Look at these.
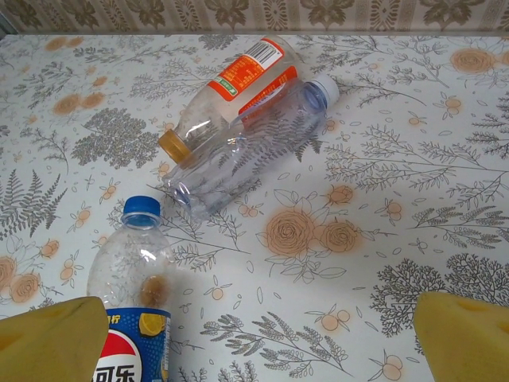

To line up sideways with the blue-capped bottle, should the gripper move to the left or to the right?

Left

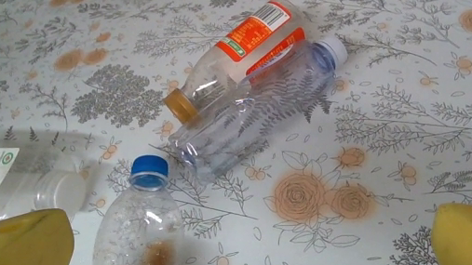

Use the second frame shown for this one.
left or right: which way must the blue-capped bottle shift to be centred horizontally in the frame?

Right

